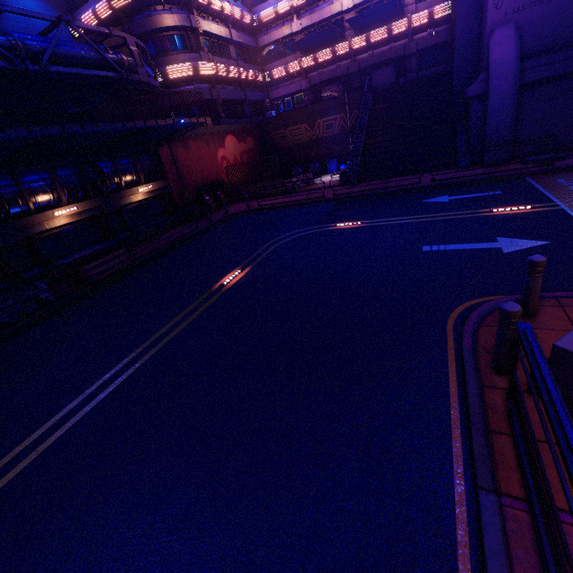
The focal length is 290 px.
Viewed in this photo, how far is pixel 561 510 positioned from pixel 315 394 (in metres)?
2.90

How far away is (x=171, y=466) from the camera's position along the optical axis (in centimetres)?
409

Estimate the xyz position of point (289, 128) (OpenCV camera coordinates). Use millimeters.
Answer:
(309, -15582, 28250)

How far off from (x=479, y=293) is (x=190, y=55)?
87.3 feet

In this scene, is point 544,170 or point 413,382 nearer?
point 413,382

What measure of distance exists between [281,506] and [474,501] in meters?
2.06

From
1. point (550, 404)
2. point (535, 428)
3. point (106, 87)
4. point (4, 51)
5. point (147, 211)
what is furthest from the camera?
point (147, 211)

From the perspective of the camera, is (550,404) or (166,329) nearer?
(550,404)

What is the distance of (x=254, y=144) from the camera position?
95.1 ft

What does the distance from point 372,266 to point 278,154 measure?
25.6 metres

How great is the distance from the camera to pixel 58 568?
326 cm

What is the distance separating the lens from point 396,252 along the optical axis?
8.75 m

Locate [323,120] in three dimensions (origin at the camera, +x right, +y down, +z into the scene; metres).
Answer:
(3.46, -15.46, 26.67)

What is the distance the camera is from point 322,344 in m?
5.71

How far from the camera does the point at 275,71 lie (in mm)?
29750

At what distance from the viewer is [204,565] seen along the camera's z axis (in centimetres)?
299

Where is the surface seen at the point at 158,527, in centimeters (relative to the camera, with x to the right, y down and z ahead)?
(-153, 287, 341)

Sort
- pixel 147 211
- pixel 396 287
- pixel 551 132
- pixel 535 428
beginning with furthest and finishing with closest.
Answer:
pixel 147 211 → pixel 551 132 → pixel 396 287 → pixel 535 428

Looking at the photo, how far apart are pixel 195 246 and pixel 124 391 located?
10.1 metres

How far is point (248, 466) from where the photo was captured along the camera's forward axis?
382 cm

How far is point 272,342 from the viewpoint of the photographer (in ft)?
20.1

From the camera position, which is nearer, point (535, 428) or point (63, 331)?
point (535, 428)

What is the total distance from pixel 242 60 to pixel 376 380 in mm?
34313
